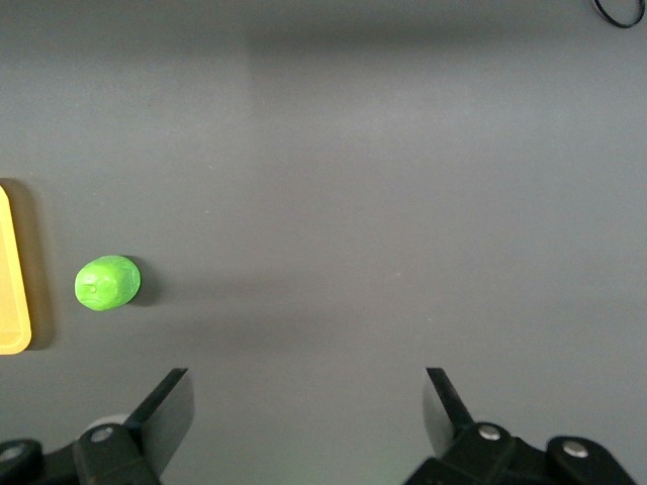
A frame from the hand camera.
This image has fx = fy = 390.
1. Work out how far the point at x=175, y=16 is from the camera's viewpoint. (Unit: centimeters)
51.3cm, roughly.
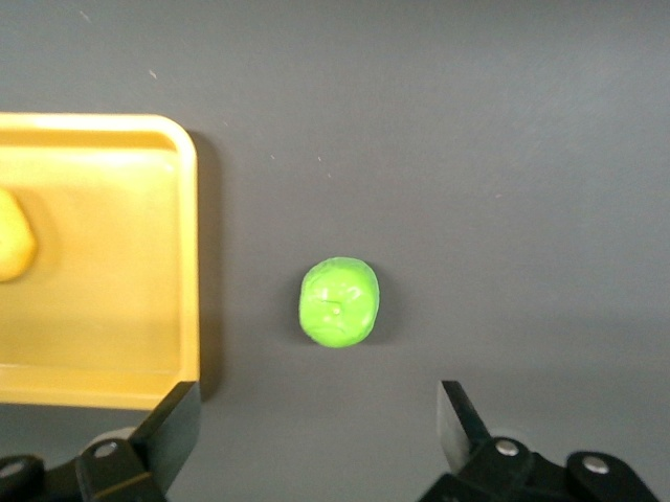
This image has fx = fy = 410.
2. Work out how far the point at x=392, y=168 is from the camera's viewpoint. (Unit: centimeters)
36.7cm, roughly.
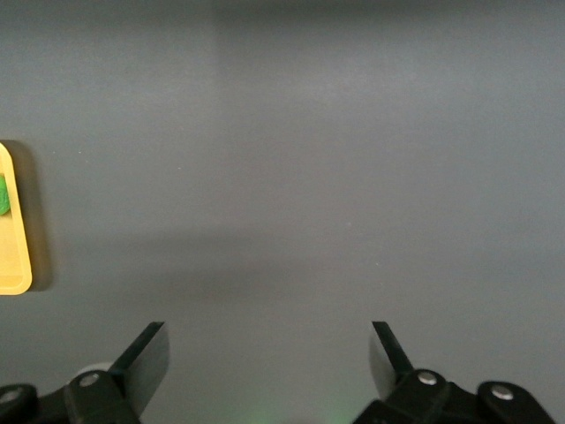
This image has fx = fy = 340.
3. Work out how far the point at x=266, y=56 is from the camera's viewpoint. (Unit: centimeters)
51.1cm, roughly.
